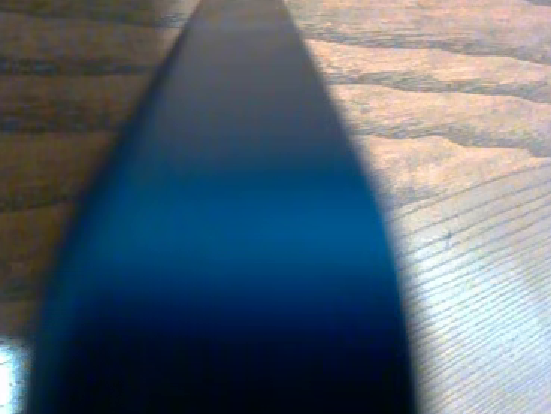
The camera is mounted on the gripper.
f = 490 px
How much distance separates the camera from point (142,48)?
1) 196 millimetres
2) 96 millimetres
=> 2)
How much distance separates the camera from point (23,47)?
1) 83 millimetres
2) 40 millimetres
=> 1)
How much distance separates the camera from point (435,286)?
1) 460 millimetres
2) 288 millimetres
3) 181 millimetres
4) 113 millimetres
=> 3)
How much distance separates the camera from point (539,150)?
1) 199 millimetres
2) 113 millimetres
=> 1)
How much distance separates the camera from point (356,60)?
1) 971 millimetres
2) 131 millimetres
3) 255 millimetres
4) 498 millimetres
=> 2)
